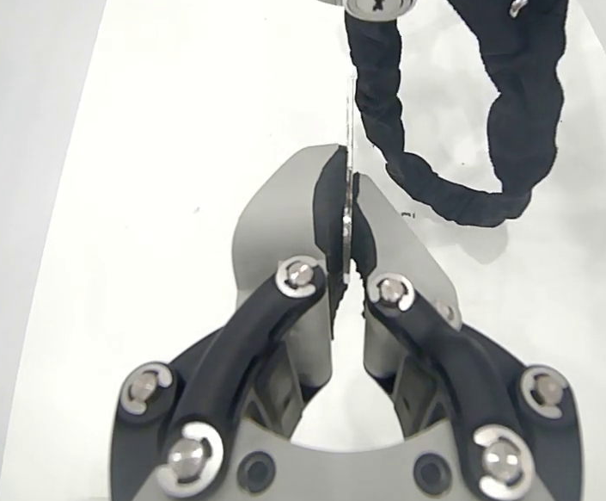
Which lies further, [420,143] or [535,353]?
[420,143]

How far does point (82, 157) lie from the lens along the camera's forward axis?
1.624ft

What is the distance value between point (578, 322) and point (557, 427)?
0.267 metres

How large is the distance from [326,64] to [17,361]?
128.6 centimetres

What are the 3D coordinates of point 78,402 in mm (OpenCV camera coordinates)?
(-198, 133, 402)

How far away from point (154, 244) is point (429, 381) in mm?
388

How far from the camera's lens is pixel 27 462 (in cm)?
40.0

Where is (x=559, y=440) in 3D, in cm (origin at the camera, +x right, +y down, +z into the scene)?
(4.1, 3.1, 6.6)

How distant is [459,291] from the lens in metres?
0.318

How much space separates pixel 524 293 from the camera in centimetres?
30.1

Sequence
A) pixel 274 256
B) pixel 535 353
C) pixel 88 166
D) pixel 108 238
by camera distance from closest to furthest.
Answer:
1. pixel 274 256
2. pixel 535 353
3. pixel 108 238
4. pixel 88 166

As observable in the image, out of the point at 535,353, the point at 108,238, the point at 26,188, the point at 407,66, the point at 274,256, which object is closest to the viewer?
the point at 274,256

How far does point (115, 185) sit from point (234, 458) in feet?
1.495

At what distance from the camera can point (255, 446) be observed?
0.069 m

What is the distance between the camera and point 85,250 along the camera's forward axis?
453 millimetres

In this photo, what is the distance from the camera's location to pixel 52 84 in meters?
1.598

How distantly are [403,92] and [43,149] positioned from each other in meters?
1.528

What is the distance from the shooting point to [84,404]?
399 millimetres

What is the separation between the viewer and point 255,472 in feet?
0.224

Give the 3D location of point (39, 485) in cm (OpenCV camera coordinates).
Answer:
(-22.3, 19.8, 38.9)

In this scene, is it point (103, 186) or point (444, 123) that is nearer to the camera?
point (444, 123)

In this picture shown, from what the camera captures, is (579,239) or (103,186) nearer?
(579,239)

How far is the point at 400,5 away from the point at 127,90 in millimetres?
505
